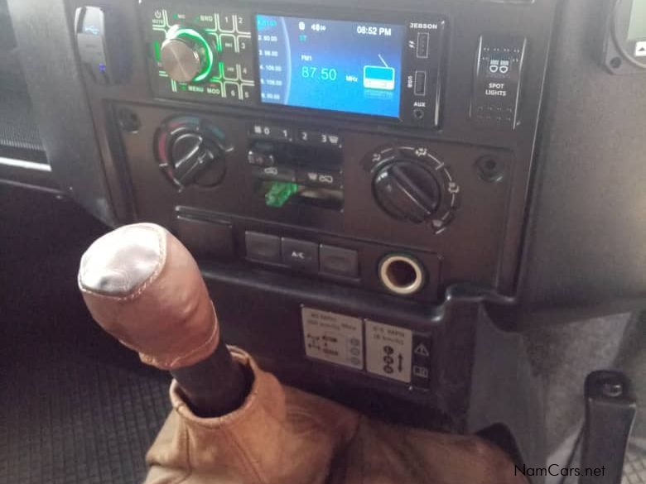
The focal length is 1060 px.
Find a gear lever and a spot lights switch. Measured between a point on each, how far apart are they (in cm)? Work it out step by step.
Gear lever: at (163, 313), depth ≈ 53.9 cm
Spot lights switch: at (498, 81), depth ≈ 57.2 cm
Offset in the image plane ≈ 21.4 cm
Depth offset = 57.2 − 53.9 = 3.3 cm
Total distance = √(offset in the image plane² + depth offset²) = √(21.4² + 3.3²) = 21.7 cm
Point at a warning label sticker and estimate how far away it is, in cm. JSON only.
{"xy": [388, 351], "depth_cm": 70.2}
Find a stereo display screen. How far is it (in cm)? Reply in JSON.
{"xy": [330, 64], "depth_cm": 60.9}
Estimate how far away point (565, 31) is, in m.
0.551
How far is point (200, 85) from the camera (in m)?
0.652
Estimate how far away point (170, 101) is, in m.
0.672
